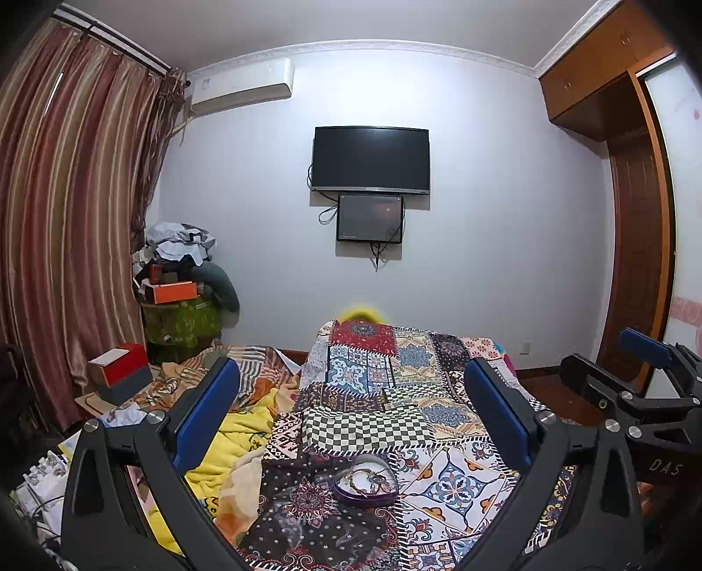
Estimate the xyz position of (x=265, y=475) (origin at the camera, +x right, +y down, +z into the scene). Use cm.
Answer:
(-15.0, 33.4, 36.4)

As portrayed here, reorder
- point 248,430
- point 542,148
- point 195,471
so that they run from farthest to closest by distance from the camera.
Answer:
point 542,148 > point 248,430 > point 195,471

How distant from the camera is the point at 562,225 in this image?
5.089ft

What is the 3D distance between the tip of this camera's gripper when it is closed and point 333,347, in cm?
78.2

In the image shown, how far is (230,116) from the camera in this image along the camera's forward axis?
162.5 centimetres

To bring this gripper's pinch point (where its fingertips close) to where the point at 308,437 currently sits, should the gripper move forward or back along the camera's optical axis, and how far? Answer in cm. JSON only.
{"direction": "forward", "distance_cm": 31.3}

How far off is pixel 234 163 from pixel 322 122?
0.690 m

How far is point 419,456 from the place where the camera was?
0.395m

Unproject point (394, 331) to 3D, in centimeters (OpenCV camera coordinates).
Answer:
(16.7, 19.3, 105.4)

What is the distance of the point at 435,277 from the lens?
1682mm

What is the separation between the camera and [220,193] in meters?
1.699

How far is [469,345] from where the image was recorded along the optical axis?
3.228 ft

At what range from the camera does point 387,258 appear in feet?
5.538

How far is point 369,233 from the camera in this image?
5.239ft

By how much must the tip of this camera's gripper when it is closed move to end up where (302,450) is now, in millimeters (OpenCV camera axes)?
(-92, 273, 291)

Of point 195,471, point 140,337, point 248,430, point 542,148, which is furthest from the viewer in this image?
point 542,148

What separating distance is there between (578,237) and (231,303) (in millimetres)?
2674

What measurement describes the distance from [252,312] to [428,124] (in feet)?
5.808

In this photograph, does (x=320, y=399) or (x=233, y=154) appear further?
(x=233, y=154)

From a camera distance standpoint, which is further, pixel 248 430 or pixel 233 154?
pixel 233 154

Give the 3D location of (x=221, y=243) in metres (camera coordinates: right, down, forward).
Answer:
(-0.923, -0.281, 1.742)

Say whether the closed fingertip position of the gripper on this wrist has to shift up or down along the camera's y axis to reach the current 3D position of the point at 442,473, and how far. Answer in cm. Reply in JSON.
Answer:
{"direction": "down", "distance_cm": 29.1}

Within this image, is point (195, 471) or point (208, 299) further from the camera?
point (208, 299)

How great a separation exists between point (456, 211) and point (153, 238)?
199.9 centimetres

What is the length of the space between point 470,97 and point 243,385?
224.1 centimetres

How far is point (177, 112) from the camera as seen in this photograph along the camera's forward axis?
1587 millimetres

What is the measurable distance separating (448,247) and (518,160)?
0.878 m
